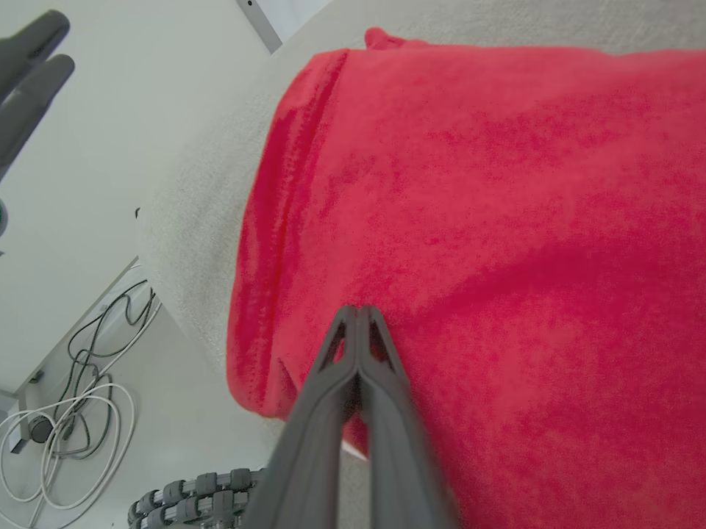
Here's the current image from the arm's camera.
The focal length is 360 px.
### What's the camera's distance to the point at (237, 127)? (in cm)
35.2

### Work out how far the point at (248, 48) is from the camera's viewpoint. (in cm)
93.0

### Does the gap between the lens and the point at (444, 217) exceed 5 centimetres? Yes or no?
yes

